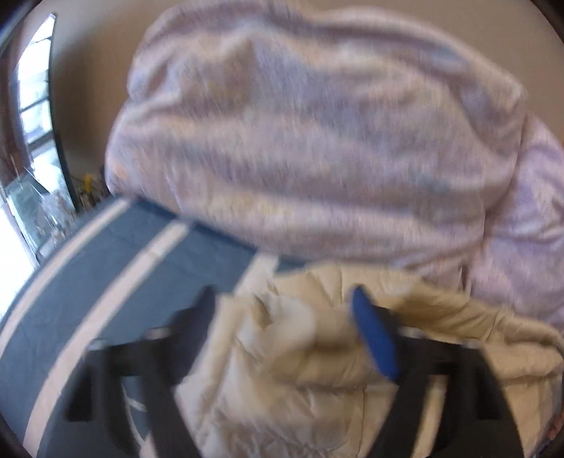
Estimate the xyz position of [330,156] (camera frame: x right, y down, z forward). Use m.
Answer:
(0.051, -0.077, 0.226)

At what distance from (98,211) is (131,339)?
9.40 inches

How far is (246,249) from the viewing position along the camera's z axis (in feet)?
0.926

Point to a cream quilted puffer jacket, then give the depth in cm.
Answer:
[322, 359], 14.0 cm

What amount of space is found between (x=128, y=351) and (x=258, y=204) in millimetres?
218

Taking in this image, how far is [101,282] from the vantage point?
0.198 metres

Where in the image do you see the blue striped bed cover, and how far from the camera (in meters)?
(114, 271), 0.214 meters

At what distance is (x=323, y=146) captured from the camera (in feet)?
0.740

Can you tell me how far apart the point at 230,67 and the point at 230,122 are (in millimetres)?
72

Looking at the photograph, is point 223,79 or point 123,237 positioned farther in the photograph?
point 123,237

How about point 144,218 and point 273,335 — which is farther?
point 144,218

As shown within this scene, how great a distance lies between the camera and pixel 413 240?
225 mm

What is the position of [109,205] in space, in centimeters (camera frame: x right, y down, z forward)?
(-29.1, -4.1, 29.7)

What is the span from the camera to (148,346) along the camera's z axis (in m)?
0.065

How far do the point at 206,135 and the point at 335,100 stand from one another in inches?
6.18

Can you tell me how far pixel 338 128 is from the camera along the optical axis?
215mm

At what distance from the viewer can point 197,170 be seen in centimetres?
26.4

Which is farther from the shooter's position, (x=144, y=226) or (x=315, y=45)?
(x=144, y=226)

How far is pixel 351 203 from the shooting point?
0.804 ft

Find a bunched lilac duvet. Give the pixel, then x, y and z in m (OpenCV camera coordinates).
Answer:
(315, 139), at (0.036, -0.096, 0.226)
